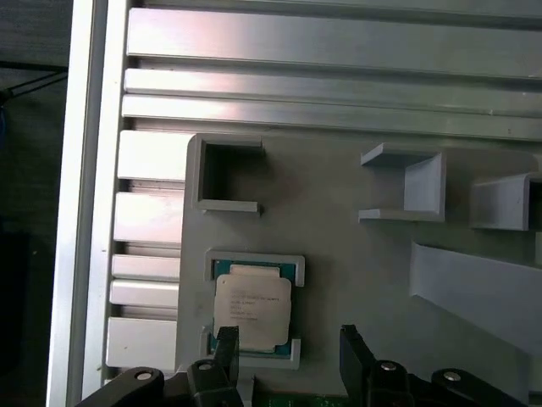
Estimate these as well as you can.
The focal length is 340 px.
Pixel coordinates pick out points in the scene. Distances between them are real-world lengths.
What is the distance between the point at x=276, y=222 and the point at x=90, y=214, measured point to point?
about 120mm
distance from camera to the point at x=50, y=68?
about 919mm
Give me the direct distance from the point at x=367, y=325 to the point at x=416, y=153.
about 106mm
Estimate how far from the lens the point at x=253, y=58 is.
about 215mm
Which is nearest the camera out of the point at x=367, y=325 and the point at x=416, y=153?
the point at x=416, y=153
